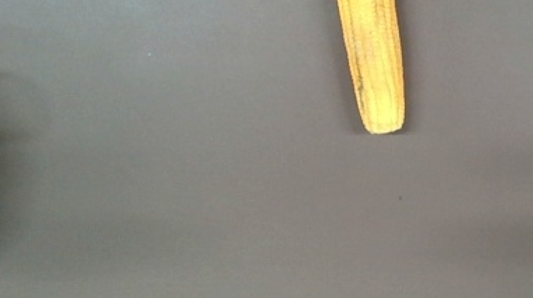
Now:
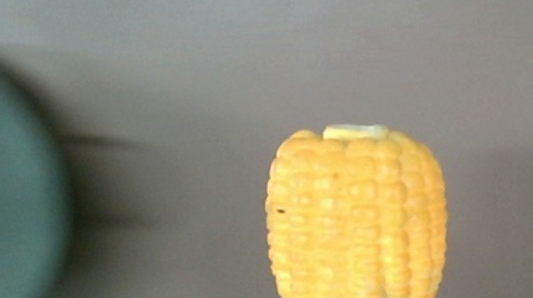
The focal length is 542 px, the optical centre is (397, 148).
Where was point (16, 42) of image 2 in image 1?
out of view
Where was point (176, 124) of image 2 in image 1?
[17, 58]
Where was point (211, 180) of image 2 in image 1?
[53, 100]
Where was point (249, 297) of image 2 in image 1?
[97, 192]
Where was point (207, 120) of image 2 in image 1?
[42, 51]
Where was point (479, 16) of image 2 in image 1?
out of view
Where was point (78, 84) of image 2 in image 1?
out of view
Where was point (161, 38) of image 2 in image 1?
out of view
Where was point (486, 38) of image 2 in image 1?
out of view
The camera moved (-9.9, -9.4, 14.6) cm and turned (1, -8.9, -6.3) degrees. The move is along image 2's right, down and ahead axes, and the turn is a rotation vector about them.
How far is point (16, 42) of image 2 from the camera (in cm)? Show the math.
Match in image 1: out of view, so can't triangulate
Depth by eye ~ 42.5 cm
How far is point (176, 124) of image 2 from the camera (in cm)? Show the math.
Match in image 1: (17, 58)
Lens distortion: too large to triangulate
Depth by eye ~ 41.5 cm
